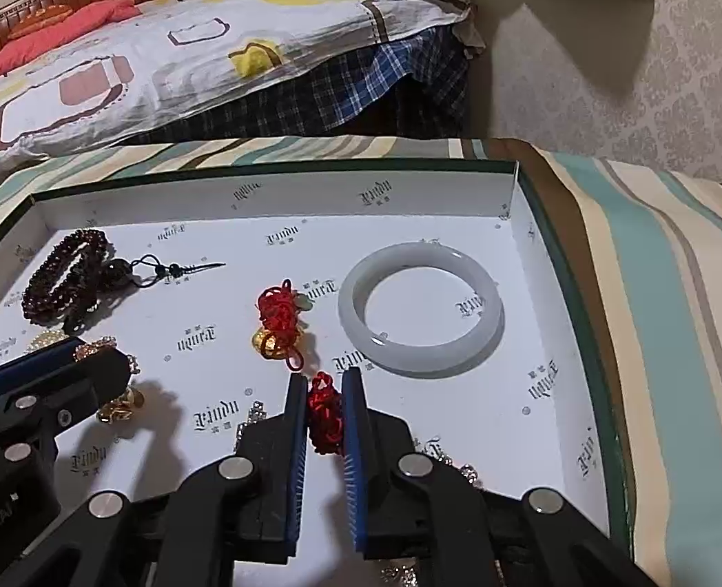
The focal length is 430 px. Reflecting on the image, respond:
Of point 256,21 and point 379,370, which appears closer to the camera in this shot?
point 379,370

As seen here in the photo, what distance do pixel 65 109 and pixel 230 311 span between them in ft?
1.840

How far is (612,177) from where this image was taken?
0.949ft

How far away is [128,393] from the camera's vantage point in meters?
0.149

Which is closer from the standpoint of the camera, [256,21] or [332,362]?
[332,362]

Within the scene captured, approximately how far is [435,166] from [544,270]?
0.260 feet

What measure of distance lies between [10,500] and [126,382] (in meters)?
0.078

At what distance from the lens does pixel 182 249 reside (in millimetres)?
222

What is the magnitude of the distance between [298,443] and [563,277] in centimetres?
11.9

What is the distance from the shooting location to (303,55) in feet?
1.969

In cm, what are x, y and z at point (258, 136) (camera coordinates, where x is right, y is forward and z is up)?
(-17.0, 65.9, 26.3)

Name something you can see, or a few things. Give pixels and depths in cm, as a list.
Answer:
- small red knot (325, 417): 11.2 cm

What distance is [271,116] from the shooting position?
2.127 ft

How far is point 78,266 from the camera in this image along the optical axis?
0.202 meters

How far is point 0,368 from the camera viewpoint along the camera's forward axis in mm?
104

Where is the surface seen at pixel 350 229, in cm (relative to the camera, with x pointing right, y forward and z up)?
(-0.6, 22.3, 3.4)

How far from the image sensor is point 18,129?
0.443m

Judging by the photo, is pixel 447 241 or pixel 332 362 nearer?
pixel 332 362
